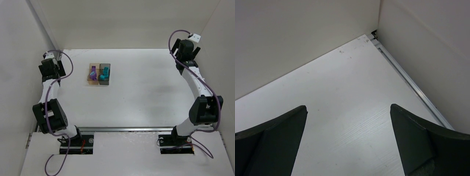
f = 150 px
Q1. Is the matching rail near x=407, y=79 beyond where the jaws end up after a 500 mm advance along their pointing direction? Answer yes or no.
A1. No

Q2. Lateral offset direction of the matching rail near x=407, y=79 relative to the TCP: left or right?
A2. right

